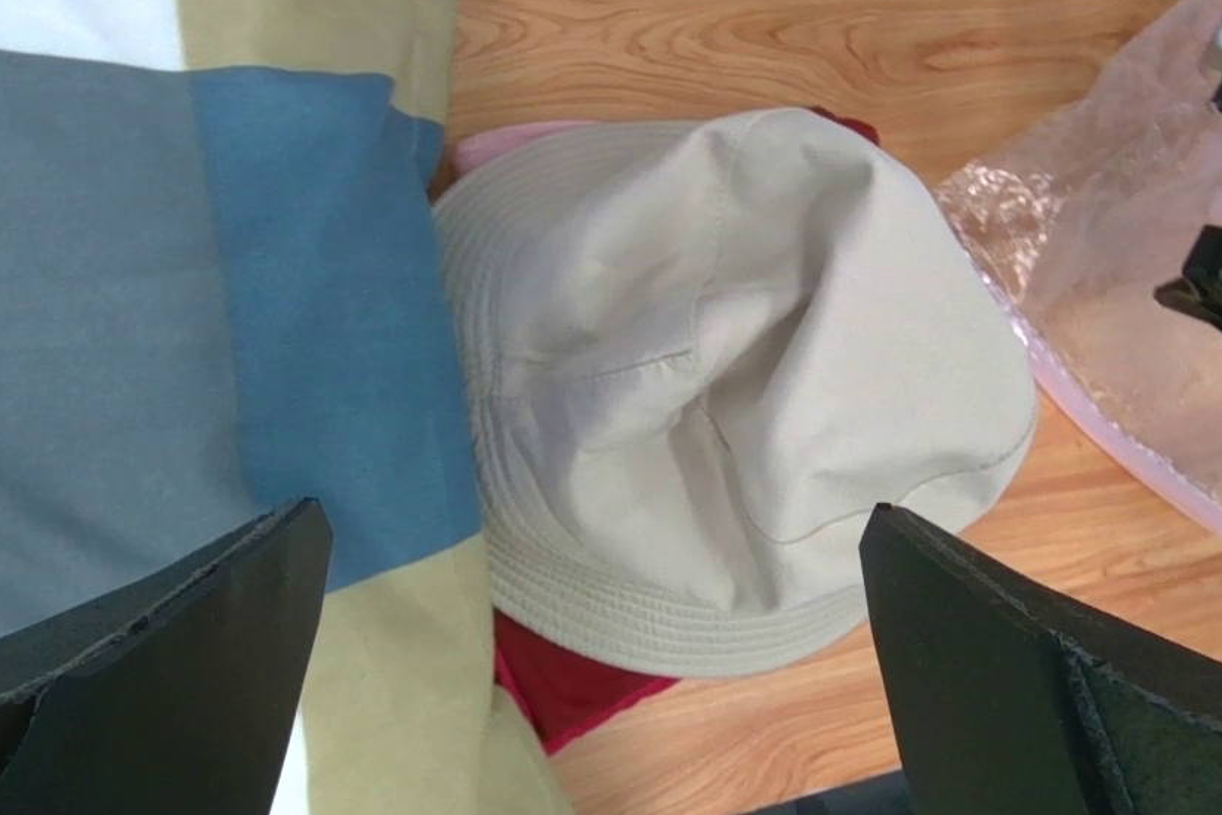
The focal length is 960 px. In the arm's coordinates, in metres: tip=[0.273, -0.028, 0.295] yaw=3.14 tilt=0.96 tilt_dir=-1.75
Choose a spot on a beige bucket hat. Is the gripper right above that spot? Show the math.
Beige bucket hat: at (730, 376)
Spot straight below the gripper: (461, 492)
Gap right in the picture ≈ 0.091 m
Gap up in the picture ≈ 0.041 m
Picture right, in the arm's axes = (cos(yaw), sin(yaw)) = (cos(3.14), sin(3.14)) = (-1.000, 0.002)
Picture up, in the arm's axes = (-sin(yaw), cos(yaw)) = (-0.002, -1.000)
Move = gap right * picture right + gap up * picture up = 0.091 * (-1.000, 0.002) + 0.041 * (-0.002, -1.000) = (-0.091, -0.041) m
Goal = tip + move = (0.273, -0.028) + (-0.091, -0.041) = (0.182, -0.069) m
Distance to move = sqrt((-0.091)^2 + (-0.041)^2) = 0.100 m
Lined up (within 0.02 m)? 0.100 >= 0.02, so no
